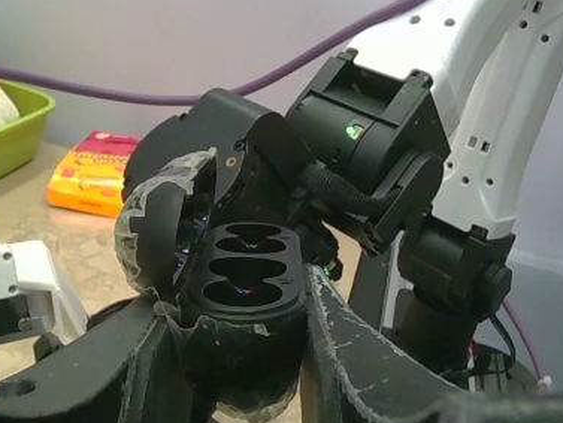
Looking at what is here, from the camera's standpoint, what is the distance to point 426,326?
0.506m

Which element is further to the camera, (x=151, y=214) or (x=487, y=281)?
(x=487, y=281)

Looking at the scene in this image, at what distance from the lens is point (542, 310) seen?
66.0 cm

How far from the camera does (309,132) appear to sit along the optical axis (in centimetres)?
29.9

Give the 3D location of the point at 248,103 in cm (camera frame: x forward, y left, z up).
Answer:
(23.1, 1.3, 4.3)

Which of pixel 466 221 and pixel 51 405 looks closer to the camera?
pixel 51 405

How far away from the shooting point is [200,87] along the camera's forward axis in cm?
79.9

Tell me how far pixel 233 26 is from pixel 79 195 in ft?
0.965

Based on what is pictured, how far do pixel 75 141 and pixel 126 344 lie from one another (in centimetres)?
84.5

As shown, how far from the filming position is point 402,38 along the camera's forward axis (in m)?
0.304

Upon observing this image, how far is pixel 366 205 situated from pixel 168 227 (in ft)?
0.585

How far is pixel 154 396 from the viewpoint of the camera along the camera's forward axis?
8.8cm

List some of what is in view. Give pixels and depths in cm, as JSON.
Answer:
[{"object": "black charging case", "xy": [241, 275], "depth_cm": 11.9}]

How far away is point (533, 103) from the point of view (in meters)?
0.420

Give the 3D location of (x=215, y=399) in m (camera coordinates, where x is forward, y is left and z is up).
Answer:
(0.104, 0.012, -0.033)

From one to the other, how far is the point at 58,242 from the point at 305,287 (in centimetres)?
54.4

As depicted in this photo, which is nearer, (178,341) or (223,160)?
(178,341)

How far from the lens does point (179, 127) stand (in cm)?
23.6
